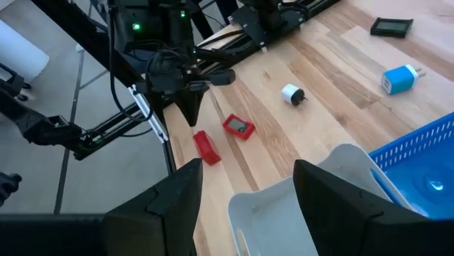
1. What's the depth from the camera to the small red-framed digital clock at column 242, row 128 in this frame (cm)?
46.8
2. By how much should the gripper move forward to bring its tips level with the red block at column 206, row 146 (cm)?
31.9
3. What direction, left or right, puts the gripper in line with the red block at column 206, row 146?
left
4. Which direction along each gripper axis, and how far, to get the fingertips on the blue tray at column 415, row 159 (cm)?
right 25.9 / down 9.9 / forward 19.5
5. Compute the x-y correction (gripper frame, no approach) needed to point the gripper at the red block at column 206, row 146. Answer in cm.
left 5.3 / down 13.4
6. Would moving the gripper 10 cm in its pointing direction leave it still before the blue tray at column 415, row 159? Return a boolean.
True
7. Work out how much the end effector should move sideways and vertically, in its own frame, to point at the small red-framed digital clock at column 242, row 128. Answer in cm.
right 1.9 / down 10.6
